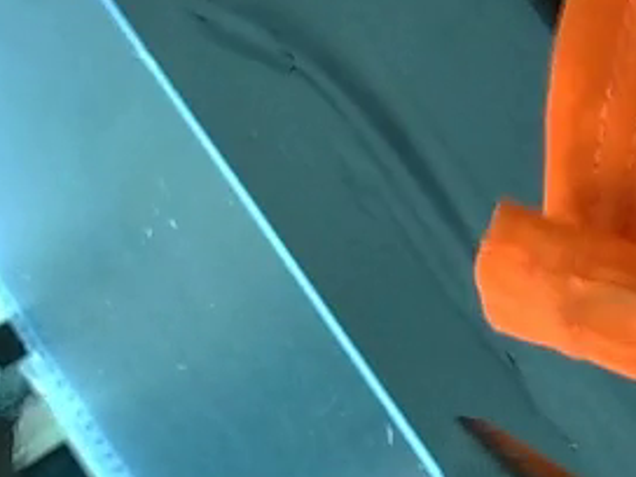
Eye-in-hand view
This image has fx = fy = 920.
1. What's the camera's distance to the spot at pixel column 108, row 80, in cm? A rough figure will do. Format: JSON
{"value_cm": 31}
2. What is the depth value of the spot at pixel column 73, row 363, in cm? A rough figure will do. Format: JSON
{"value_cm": 54}
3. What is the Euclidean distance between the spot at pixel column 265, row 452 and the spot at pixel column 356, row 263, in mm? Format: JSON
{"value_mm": 150}
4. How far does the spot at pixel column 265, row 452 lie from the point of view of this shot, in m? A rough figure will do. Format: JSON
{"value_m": 0.37}
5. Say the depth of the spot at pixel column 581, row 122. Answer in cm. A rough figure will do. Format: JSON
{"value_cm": 17}
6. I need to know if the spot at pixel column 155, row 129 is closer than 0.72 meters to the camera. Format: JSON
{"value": true}
